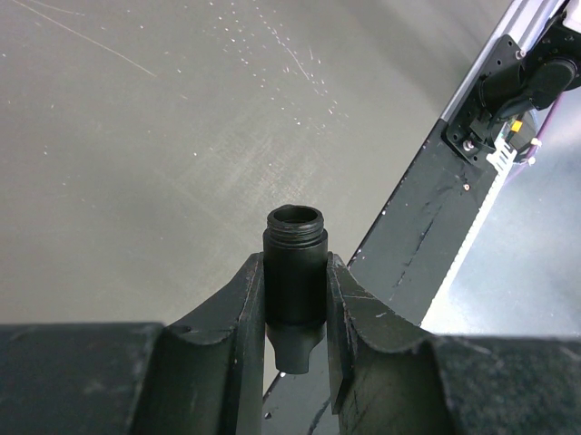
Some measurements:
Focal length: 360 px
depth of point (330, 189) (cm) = 38
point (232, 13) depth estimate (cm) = 35
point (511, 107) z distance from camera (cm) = 42
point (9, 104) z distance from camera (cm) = 27
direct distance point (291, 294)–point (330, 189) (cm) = 26
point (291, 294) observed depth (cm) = 13
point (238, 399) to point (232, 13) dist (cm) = 37
